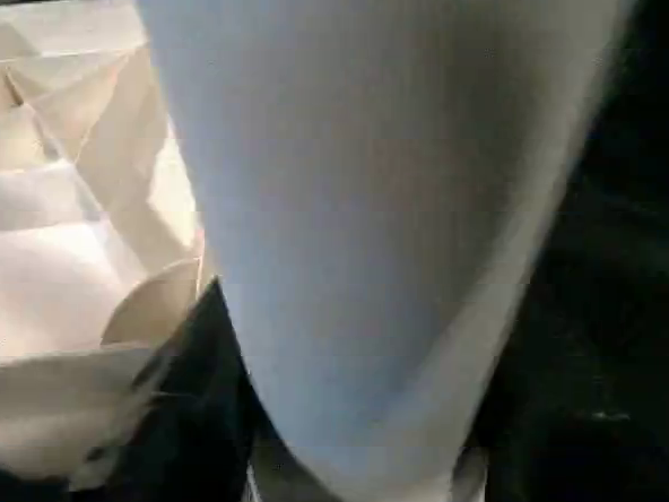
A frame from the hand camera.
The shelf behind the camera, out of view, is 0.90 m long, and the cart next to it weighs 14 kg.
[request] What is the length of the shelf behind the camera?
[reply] The shelf is 0.90 m long.
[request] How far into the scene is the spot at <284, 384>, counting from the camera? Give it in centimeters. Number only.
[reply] 6.6
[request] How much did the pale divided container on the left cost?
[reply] Can't tell from the photo.
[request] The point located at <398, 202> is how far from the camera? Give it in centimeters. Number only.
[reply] 4.5
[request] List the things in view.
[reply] Pale tapered object, pale divided container, dark surroundings
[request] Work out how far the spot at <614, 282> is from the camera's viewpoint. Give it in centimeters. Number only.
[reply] 18.1
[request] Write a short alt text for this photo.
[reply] Blurry pale tapered object beside a divided container
